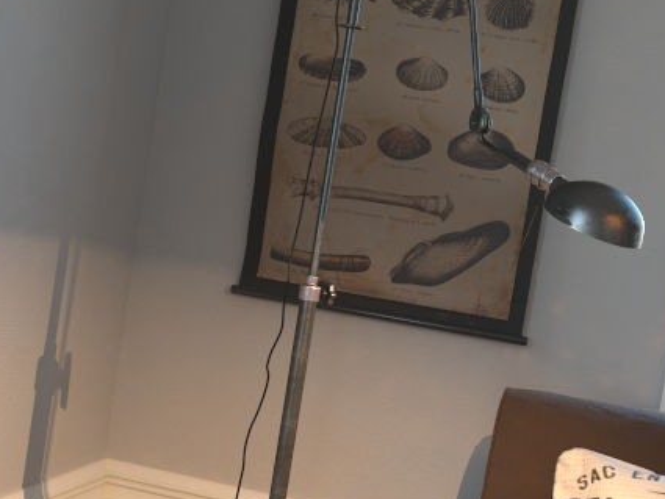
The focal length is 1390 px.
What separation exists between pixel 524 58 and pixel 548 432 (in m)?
1.03

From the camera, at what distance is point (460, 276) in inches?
140

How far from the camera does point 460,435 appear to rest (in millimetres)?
3588

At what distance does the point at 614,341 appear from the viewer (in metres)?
3.50

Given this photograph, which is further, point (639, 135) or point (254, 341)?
point (254, 341)

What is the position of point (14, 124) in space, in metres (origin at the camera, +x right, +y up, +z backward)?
(-0.69, 0.27, -3.00)

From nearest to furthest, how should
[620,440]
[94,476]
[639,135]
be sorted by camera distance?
[620,440] → [639,135] → [94,476]

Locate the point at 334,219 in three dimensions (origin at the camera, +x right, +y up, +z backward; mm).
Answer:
(3, 77, -3630)

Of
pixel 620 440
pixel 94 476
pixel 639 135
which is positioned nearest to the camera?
pixel 620 440

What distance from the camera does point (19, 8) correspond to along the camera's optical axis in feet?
9.65

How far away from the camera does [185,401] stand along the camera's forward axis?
3.77 metres

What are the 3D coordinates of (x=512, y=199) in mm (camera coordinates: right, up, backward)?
(450, 125, -3516)

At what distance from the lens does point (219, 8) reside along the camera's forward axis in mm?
3737

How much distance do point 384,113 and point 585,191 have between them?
1.60 metres

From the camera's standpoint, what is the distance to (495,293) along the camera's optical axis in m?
3.53

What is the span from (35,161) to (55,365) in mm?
563

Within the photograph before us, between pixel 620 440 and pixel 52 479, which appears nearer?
pixel 620 440

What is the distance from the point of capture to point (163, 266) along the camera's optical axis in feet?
12.4

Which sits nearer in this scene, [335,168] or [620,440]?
[620,440]

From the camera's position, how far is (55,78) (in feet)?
10.4

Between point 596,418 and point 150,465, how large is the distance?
138cm

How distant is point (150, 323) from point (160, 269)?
5.9 inches

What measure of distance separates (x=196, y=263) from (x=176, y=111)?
0.42 meters
